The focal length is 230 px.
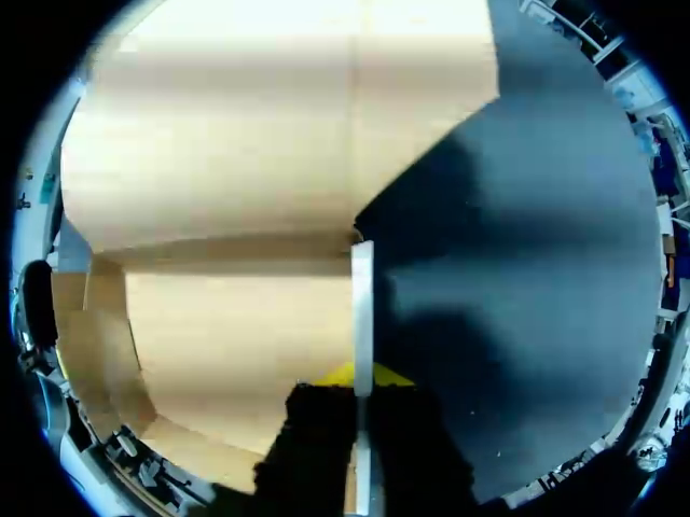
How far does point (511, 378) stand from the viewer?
10.5cm

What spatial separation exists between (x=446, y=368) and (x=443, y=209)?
0.082 meters

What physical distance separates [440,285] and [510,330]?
52mm

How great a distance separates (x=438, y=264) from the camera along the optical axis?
10.4 cm

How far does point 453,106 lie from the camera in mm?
100

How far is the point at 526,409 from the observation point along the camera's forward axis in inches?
4.16

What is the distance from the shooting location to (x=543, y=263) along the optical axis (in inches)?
4.01

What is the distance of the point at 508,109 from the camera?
98mm

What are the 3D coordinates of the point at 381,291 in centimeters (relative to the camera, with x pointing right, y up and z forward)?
(1.0, -0.7, 10.6)

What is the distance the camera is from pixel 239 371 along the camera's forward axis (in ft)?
0.359

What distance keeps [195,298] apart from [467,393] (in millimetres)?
170

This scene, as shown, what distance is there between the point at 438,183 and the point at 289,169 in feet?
0.252

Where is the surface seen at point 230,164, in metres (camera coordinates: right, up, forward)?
(-0.078, 0.067, 0.107)

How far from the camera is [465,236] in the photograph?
10.3 centimetres

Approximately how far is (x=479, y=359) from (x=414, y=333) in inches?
1.65

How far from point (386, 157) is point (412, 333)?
89mm

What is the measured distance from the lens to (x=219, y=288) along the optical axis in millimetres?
109

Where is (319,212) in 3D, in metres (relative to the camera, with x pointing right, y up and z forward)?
(-0.020, 0.031, 0.105)
